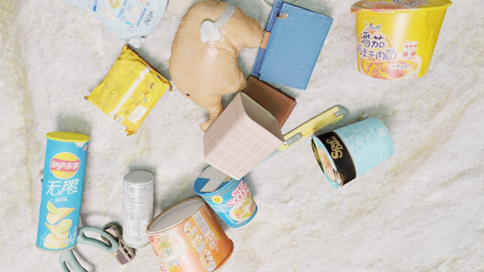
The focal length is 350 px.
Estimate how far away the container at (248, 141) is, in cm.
58.7
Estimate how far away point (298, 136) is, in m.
0.656
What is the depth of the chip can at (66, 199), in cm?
63.4
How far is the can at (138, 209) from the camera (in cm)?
68.2
